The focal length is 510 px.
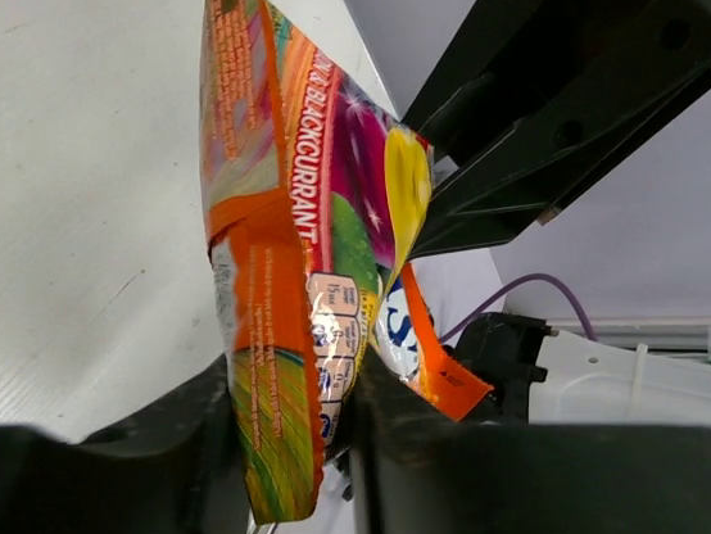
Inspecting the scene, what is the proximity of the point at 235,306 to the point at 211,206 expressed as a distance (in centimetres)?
2.1

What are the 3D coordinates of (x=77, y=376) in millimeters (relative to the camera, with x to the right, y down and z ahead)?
(-146, 58, 253)

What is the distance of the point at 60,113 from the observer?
25.9 centimetres

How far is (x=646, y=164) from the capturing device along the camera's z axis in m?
0.546

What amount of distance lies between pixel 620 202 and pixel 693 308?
0.608 ft

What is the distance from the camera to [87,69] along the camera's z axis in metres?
0.273

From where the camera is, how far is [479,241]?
20.0 centimetres

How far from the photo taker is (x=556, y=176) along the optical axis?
0.165 meters

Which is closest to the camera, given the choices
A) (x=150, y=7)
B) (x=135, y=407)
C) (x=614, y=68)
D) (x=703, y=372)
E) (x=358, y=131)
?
(x=358, y=131)

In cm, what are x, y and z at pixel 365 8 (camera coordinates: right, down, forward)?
(0.9, -26.8, 53.3)

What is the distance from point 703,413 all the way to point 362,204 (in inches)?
12.83

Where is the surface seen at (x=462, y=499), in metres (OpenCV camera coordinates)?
(0.007, 0.016, 0.034)

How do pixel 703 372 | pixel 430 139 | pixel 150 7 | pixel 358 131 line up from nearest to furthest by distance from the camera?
pixel 358 131 → pixel 430 139 → pixel 150 7 → pixel 703 372

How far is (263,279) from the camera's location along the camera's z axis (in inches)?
3.64

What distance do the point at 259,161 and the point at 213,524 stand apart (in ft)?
0.206

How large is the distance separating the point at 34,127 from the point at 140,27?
98 millimetres

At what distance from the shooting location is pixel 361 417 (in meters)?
0.089

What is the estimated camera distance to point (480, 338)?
41.0 centimetres

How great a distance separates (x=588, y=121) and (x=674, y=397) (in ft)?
0.887

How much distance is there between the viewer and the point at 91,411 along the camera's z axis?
0.843 ft

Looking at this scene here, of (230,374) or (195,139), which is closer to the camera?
(230,374)

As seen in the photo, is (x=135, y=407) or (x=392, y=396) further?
(x=135, y=407)

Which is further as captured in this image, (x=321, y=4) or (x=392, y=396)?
(x=321, y=4)
